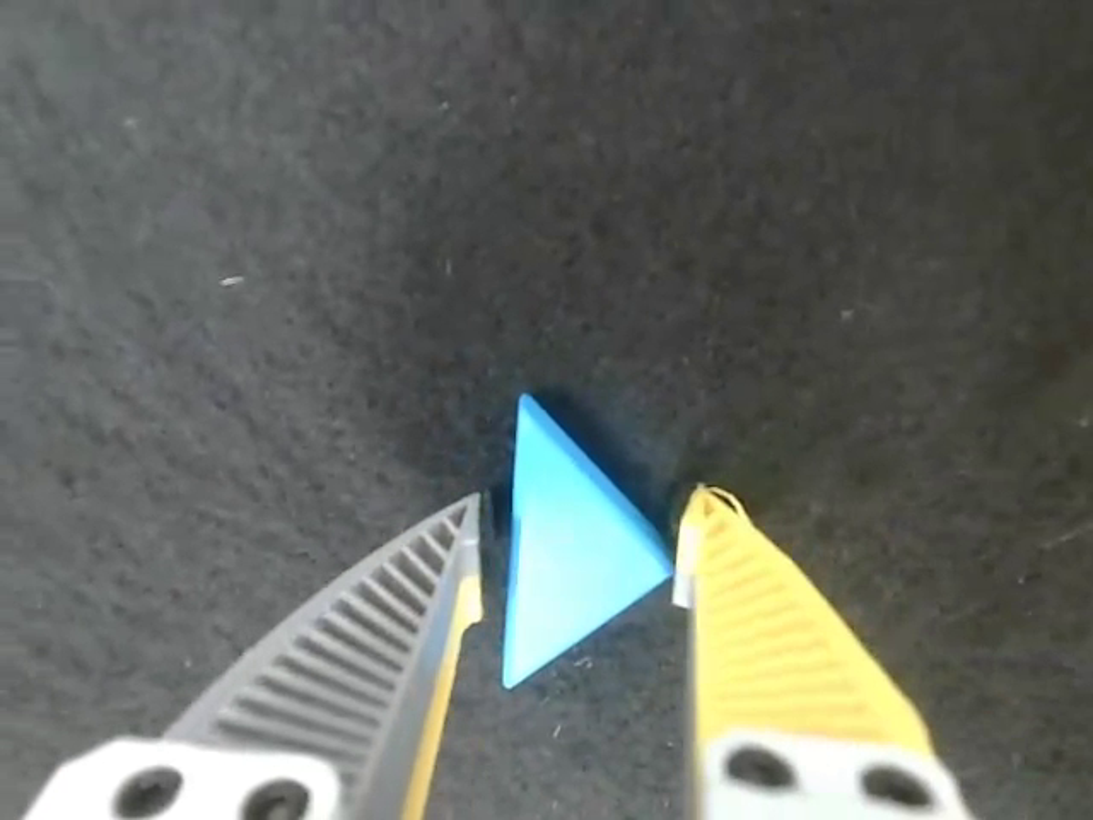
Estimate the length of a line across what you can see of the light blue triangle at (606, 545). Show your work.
Real size ≈ 2.2 cm
Edges: (510, 540), (667, 549)
Size in the image = √((667 - 510)² + (549 - 540)²) = 157 px
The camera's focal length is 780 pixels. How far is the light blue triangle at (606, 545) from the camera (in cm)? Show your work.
Depth = focal length · real size / size in the image = 780 · 2.2 / 157 = 10.9 cm
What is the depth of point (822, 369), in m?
0.106
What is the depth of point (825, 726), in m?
0.080
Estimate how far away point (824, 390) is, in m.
0.107
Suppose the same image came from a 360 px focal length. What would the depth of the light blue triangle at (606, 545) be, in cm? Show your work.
Depth = focal length · real size / size in the image = 360 · 2.2 / 157 = 5.0 cm
